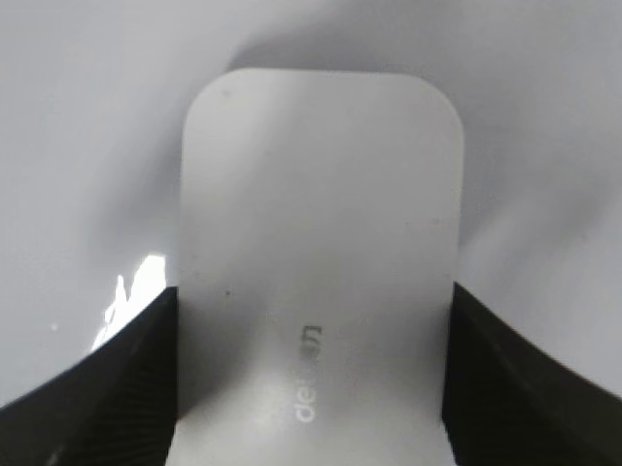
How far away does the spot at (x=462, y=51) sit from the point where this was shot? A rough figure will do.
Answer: Depth: 16 cm.
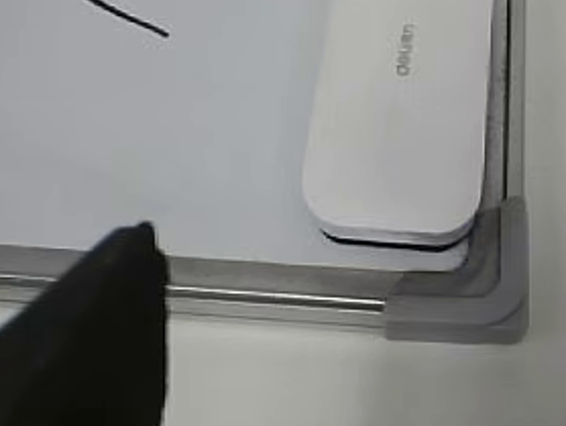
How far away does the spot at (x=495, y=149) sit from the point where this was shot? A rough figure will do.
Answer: Depth: 36 cm.
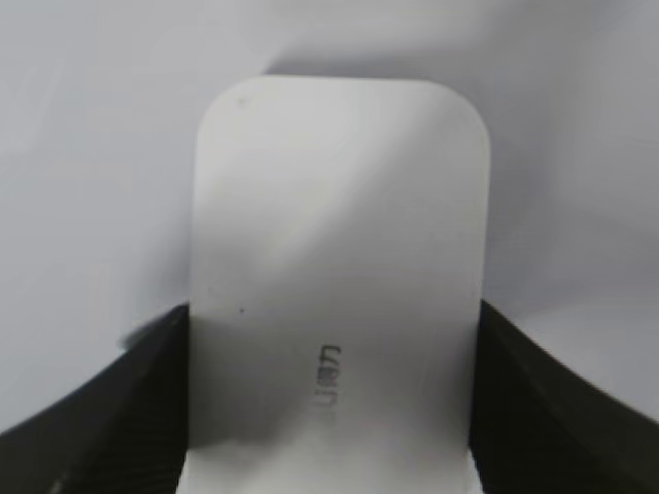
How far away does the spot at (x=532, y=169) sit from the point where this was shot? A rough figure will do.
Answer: Depth: 14 cm.
